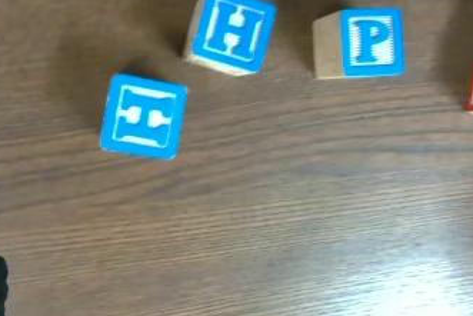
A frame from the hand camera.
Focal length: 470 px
Q1. Tell me how wide the cube at (357, 35) is. No need to be exact.
A1. ~4 centimeters.

Q2. Compute the depth of the cube at (357, 35) in camera coordinates. No need to be exact.
A2. ~21 centimeters.

